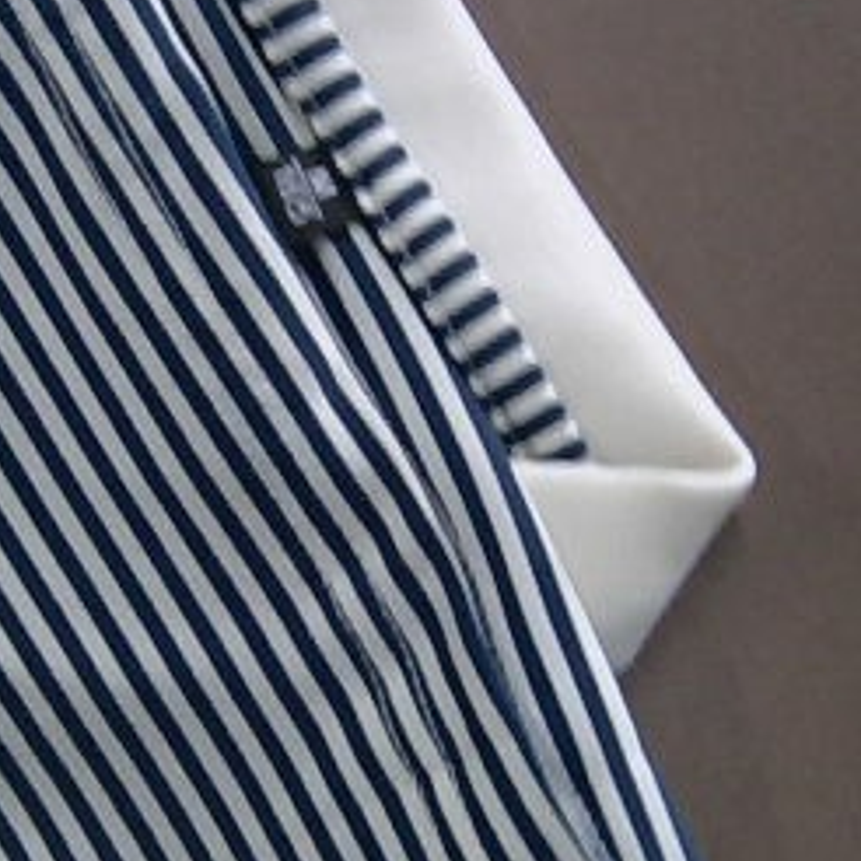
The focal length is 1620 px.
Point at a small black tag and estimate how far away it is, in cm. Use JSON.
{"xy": [306, 194], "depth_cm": 24.8}
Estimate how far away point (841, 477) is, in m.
0.252
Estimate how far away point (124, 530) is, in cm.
25.0
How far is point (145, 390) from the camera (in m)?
0.249
